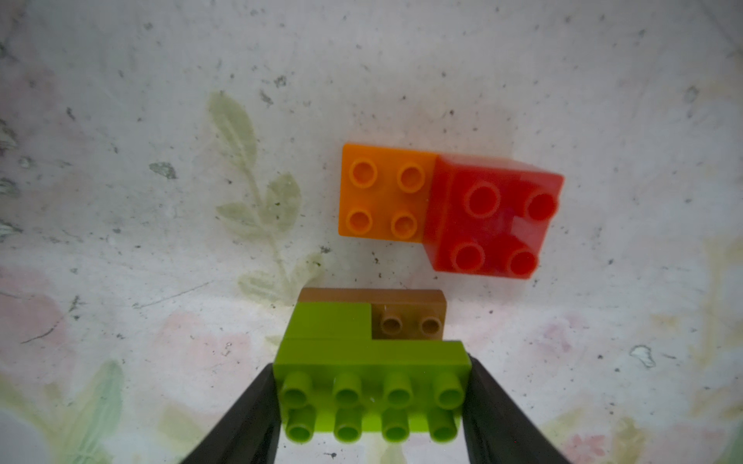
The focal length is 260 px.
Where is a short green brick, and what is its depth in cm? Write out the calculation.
Position in the image: (331, 321)
Opposite edges: (290, 320), (371, 321)
Size in the image = √((371 - 290)² + (321 - 320)²) = 81 px
Physical size ≈ 3.1 cm
Distance from the camera = focal length × physical size / size in the image = 260 × 3.1 / 81 = 10.0 cm
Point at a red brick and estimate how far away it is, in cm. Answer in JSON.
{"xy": [494, 217], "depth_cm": 7.4}
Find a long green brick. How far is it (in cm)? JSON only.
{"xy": [371, 357], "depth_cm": 8.4}
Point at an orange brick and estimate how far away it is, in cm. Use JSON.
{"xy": [381, 192], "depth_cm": 9.1}
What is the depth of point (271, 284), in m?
0.118
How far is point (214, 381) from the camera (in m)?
0.139
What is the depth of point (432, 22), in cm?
8.4
